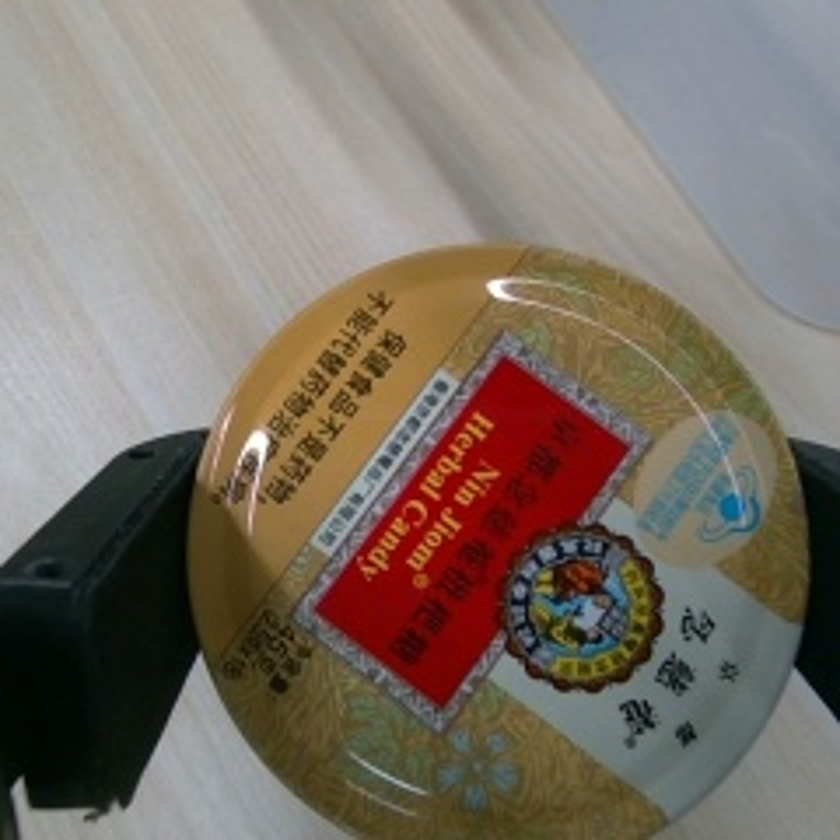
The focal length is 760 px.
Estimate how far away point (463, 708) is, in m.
0.072
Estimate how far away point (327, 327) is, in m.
0.076
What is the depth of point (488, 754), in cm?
7.1
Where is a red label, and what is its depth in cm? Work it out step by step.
Position in the image: (509, 481)
Edge pixels: (379, 658), (570, 399)
Span in the image = √((570 - 379)² + (658 - 399)²) = 322 px
True span ≈ 3.1 cm
Depth = focal length × true span / span in the image = 760 × 3.1 / 322 = 7.3 cm
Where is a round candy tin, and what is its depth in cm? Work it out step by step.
Position in the image: (498, 533)
Edge pixels: (190, 540), (806, 540)
Span in the image = 806 - 190 = 616 px
True span ≈ 6.0 cm
Depth = focal length × true span / span in the image = 760 × 6.0 / 616 = 7.4 cm
